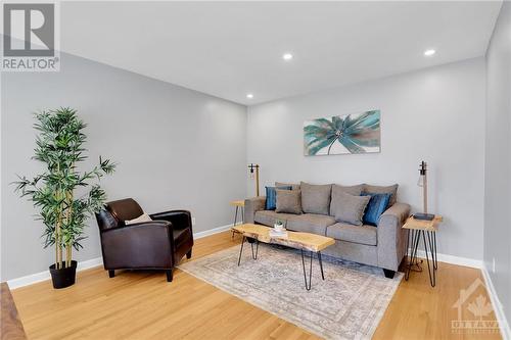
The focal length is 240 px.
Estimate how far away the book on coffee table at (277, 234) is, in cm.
283.3
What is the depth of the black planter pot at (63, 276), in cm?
260.2
